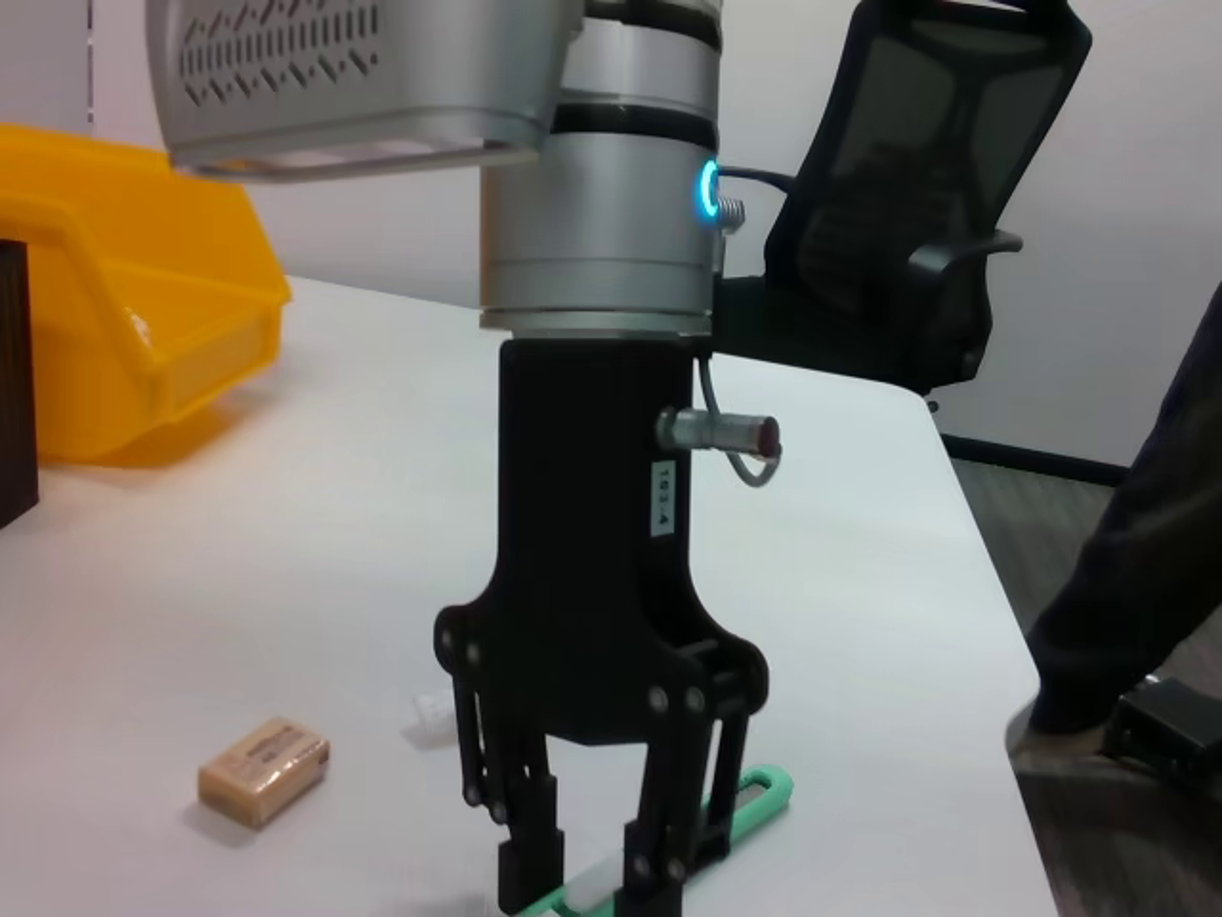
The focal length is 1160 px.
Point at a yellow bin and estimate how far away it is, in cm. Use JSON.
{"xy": [159, 291], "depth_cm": 60.5}
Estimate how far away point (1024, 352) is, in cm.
277.4
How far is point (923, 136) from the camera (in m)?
2.187
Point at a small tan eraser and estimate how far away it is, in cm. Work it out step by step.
Position in the image: (277, 763)
Endpoints: (240, 742), (289, 803)
Span in pixels = sqrt((289 - 240)**2 + (803 - 742)**2) = 78 px
Physical span ~ 2.3 cm
Depth = focal length * physical span / span in pixels = 1160 * 2.3 / 78 = 34.2 cm
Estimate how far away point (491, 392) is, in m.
0.690
